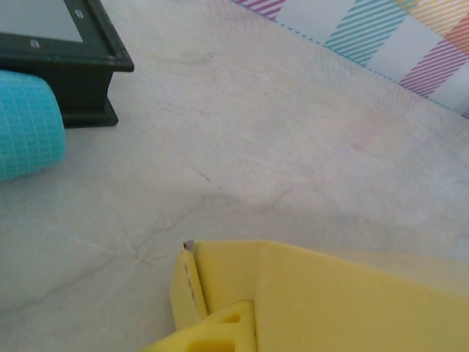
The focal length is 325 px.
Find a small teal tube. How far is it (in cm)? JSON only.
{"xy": [24, 124], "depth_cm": 12.1}
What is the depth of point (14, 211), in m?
0.14
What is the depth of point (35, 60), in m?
0.13
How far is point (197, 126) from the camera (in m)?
0.22
